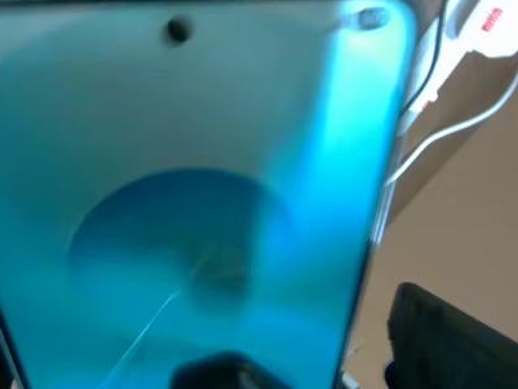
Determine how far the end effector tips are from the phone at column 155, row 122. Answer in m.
0.054 m.
